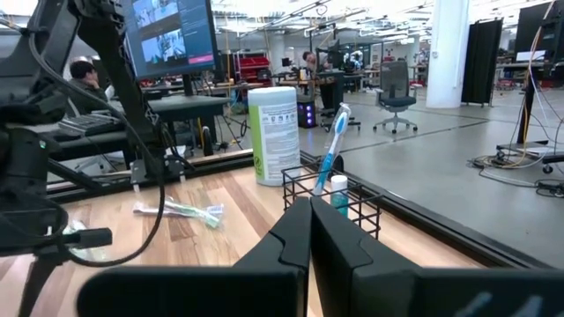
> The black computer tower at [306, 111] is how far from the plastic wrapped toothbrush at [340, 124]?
177.4 inches
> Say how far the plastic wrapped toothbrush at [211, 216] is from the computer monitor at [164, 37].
37.2 inches
